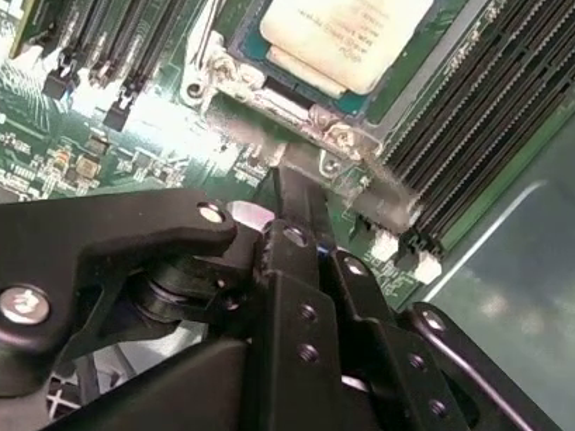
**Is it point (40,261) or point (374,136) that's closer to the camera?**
Point (40,261).

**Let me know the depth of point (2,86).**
184 mm.

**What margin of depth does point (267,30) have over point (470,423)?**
63 mm.

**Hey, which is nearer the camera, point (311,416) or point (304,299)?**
Point (311,416).

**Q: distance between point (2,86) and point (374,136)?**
130 mm.

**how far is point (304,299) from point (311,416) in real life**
29 mm.

